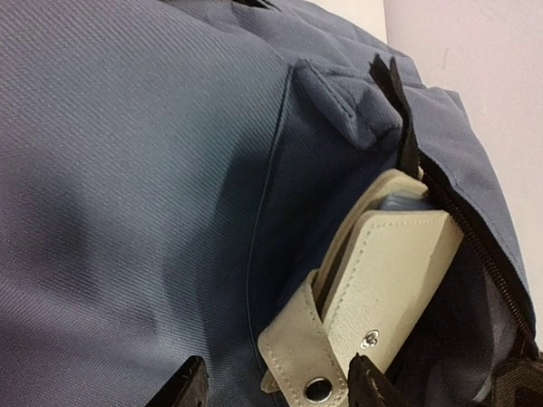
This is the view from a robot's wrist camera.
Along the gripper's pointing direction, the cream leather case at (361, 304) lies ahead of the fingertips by 0.014 meters.
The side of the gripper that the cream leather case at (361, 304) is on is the right.
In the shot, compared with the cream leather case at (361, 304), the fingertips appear lower.
